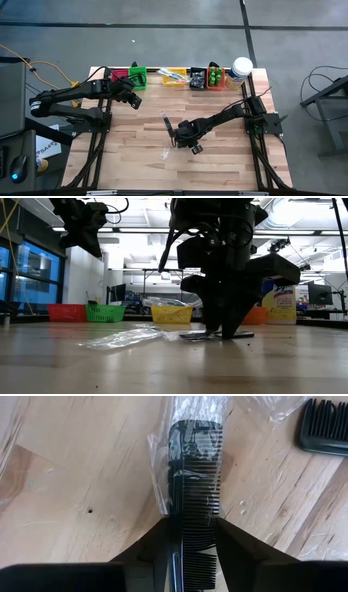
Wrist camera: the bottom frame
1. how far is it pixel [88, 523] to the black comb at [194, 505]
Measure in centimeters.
6.3 cm or so.
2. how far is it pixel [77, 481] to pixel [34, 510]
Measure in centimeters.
3.2 cm or so.
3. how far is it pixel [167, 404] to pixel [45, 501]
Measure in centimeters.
8.8 cm or so.
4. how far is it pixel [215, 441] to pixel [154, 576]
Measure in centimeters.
7.0 cm or so.
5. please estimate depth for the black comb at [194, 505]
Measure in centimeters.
Roughly 9.4 cm.
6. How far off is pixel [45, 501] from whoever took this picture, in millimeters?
Roughly 101 mm from the viewpoint.
